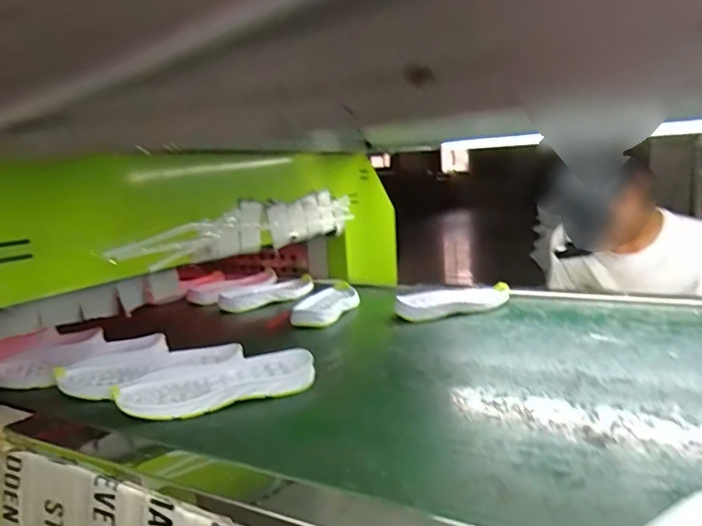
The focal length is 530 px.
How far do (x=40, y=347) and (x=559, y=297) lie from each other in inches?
32.40

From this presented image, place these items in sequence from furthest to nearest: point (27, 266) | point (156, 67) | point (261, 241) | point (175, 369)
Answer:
1. point (261, 241)
2. point (175, 369)
3. point (27, 266)
4. point (156, 67)

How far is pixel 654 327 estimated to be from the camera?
73.6 cm

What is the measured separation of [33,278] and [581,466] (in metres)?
0.55

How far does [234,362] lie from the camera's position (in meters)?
0.63

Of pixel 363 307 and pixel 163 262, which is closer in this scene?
pixel 163 262

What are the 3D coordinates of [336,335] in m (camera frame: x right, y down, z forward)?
(-0.024, 0.117, 0.852)

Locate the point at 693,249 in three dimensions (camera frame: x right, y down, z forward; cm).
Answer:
(83.7, -3.3, 128.8)

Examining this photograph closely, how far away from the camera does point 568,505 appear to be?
36.4 cm

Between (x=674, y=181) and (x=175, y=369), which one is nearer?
(x=175, y=369)

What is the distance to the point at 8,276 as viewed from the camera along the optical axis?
524 mm

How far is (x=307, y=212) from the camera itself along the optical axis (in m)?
1.01

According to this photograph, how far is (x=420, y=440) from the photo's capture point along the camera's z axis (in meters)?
0.45

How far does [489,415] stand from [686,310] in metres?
0.49

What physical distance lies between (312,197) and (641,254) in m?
0.88

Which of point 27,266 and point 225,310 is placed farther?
point 225,310

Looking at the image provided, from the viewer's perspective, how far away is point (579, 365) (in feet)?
2.00

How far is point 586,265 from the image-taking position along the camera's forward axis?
136.3 centimetres

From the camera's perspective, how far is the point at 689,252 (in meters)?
1.29

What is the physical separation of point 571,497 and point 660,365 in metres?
0.30

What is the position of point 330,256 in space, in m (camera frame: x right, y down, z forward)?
(-0.045, -0.015, 1.173)

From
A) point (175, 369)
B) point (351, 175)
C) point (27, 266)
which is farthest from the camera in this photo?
point (351, 175)

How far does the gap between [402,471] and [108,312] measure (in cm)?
43.4
